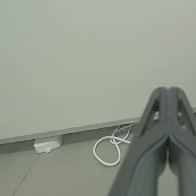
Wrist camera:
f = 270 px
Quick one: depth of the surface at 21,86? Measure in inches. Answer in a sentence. Measured from the camera, the surface at 21,86 is 37.0 in away.
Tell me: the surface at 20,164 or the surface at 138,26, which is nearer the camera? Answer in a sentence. Of the surface at 20,164 and the surface at 138,26, the lower depth value goes to the surface at 138,26.
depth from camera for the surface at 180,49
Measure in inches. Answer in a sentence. The distance between the lens and the surface at 180,49 is 29.2 in.
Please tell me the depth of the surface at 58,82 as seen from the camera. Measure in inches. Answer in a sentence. Seen from the camera, the surface at 58,82 lies at a depth of 35.4 in.
